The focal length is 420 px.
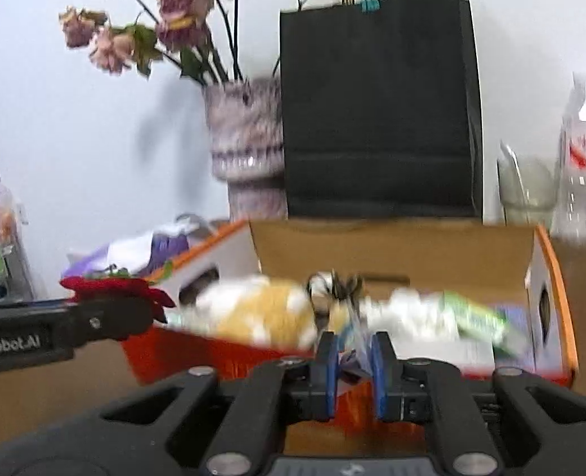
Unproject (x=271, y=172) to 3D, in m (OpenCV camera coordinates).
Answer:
(-0.032, -0.095, 0.606)

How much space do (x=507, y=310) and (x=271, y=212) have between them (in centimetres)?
39.2

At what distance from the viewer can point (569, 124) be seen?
0.416 metres

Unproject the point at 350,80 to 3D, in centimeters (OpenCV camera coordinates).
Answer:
(6.7, -19.7, 49.3)

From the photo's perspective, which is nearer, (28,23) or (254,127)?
(254,127)

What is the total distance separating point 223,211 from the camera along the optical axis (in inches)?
32.45

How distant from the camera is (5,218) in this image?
1.500m

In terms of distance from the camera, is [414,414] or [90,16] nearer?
[414,414]

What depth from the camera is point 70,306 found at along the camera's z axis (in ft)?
0.444

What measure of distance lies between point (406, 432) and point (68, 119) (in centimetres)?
117.8

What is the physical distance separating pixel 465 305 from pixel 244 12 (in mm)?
610

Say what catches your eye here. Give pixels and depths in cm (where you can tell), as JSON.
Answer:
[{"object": "small crumpled wrapper", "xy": [352, 351]}, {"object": "orange cardboard box", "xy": [558, 286], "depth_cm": 24.2}, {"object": "black paper bag", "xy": [381, 107], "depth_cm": 47.9}, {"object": "green packet", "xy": [475, 315], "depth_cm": 27.0}, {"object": "rose", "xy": [119, 286]}, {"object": "pale plush toy", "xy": [263, 310], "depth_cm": 31.6}]

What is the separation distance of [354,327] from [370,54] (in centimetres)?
34.0

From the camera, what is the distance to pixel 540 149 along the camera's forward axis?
1.593 ft

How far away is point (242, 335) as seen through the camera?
0.956ft

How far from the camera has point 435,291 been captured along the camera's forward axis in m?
0.410

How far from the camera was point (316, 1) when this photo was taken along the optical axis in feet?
1.848

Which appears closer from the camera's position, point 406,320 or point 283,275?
point 406,320
